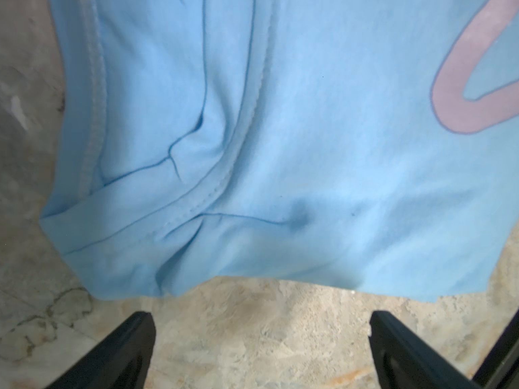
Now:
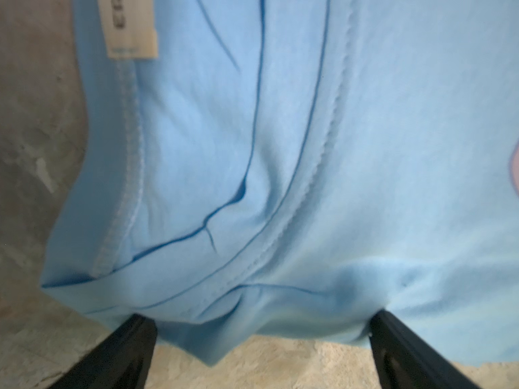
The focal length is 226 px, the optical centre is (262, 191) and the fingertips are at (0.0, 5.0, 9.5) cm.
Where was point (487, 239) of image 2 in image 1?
[418, 167]
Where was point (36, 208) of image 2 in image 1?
[11, 145]
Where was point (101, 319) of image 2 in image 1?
[75, 263]
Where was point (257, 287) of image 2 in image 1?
[217, 215]
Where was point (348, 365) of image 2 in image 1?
[313, 308]
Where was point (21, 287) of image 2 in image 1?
out of view
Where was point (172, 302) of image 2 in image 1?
[138, 224]
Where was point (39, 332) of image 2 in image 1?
[15, 273]
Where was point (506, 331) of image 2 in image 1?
[450, 265]
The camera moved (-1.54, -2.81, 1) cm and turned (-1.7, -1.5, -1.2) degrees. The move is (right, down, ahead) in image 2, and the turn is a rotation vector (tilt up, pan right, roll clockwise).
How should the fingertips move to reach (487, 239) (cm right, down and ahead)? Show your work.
Same point in image 1: (418, 167)
Lens distortion: small
Corrected for the turn = (418, 167) rotated by (1.7, 1.5, 1.2) degrees = (428, 163)
Parallax in y = 163 − 239 = -76 px
Pixels from centre = 163 − 191 = -28 px
Depth = (focal length × move down − pixels from centre × move ahead) / parallax = (226 × (-2.81) − (-28) × 1) / (-76) = (-635.06 − (-28)) / (-76) = -607.06 / (-76) = 8.0 cm
Right of the camera = (x − centre x) × depth / focal length = (487 − 262) × 8.0 / 226 = 8.0 cm
Down from the camera = (y − centre y) × depth / focal length = (239 − 191) × 8.0 / 226 = 1.7 cm
From the fingertips = (right, down, depth) − fingertips = (8.0, 1.7, 8.0) − (0.0, 5.0, 9.5) = (8.0, -3.3, -1.5) cm
Between the fingers? no
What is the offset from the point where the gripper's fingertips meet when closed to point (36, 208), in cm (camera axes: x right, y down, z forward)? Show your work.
Same point in image 1: (11, 145)
Lens distortion: small
Corrected for the turn = (11, 145) rotated by (1.7, 1.5, 1.2) degrees = (23, 134)
Parallax in y = 134 − 208 = -74 px
Pixels from centre = 134 − 191 = -57 px
Depth = (focal length × move down − pixels from centre × move ahead) / parallax = (226 × (-2.81) − (-57) × 1) / (-74) = (-635.06 − (-57)) / (-74) = -578.06 / (-74) = 7.8 cm
Right of the camera = (x − centre x) × depth / focal length = (36 − 262) × 7.8 / 226 = -7.8 cm
Down from the camera = (y − centre y) × depth / focal length = (208 − 191) × 7.8 / 226 = 0.6 cm
From the fingertips = (right, down, depth) − fingertips = (-7.8, 0.6, 7.8) − (0.0, 5.0, 9.5) = (-7.8, -4.4, -1.7) cm
Between the fingers? no
